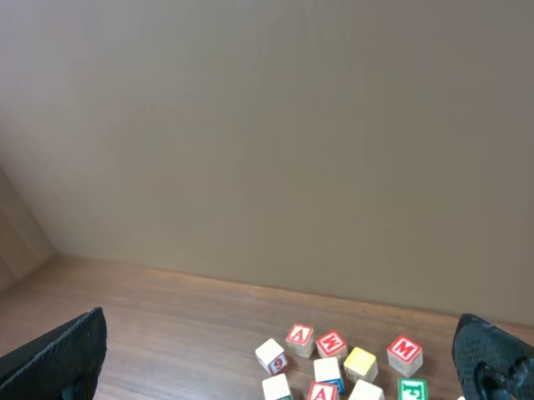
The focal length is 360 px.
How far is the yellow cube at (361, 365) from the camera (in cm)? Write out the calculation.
Real span ≈ 3.9 cm
Edge pixels: (344, 365), (376, 365)
Span in pixels = 376 - 344 = 32 px
Depth = focal length · real span / span in pixels = 360 · 3.9 / 32 = 43.9 cm
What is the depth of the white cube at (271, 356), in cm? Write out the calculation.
Real span ≈ 4.1 cm
Edge pixels: (261, 346), (283, 368)
Span in pixels = √((283 - 261)² + (368 - 346)²) = 31 px
Depth = focal length · real span / span in pixels = 360 · 4.1 / 31 = 47.6 cm
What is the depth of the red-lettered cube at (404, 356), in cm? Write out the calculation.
Real span ≈ 4.0 cm
Edge pixels: (395, 368), (415, 343)
Span in pixels = √((415 - 395)² + (368 - 343)²) = 32 px
Depth = focal length · real span / span in pixels = 360 · 4.0 / 32 = 45.0 cm
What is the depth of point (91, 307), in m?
0.721
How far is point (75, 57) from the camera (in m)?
0.544
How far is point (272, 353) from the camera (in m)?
0.486
